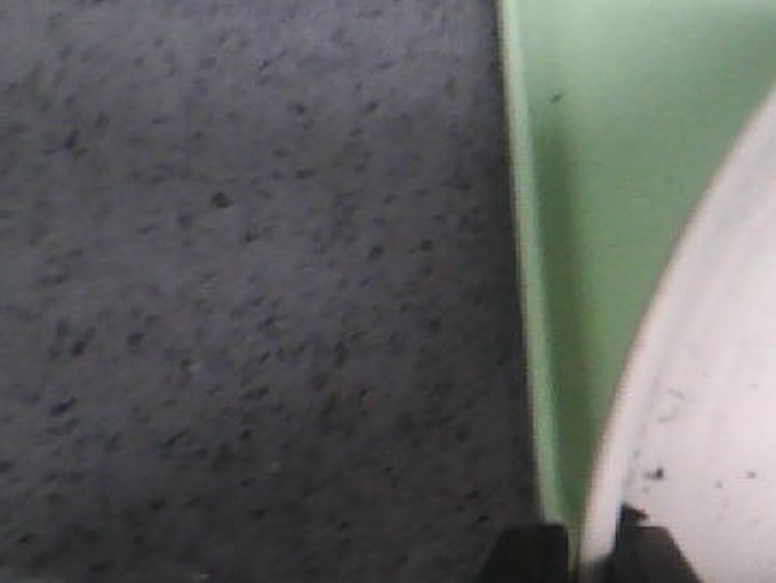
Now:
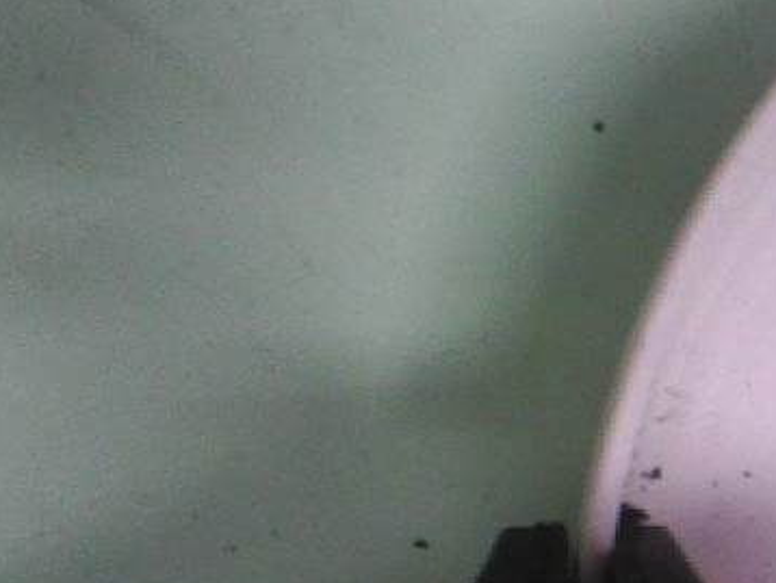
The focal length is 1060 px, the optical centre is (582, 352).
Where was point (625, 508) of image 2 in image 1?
on the gripper
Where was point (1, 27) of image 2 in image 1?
out of view
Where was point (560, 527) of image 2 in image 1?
on the gripper
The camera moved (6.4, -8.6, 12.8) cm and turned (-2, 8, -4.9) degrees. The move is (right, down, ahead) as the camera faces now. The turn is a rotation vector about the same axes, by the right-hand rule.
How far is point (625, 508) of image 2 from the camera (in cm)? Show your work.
Match in image 1: it moves with the camera, so can't triangulate
Estimated depth ≈ 12.9 cm
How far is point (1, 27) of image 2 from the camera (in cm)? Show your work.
Match in image 1: out of view, so can't triangulate
Estimated depth ≈ 12.9 cm
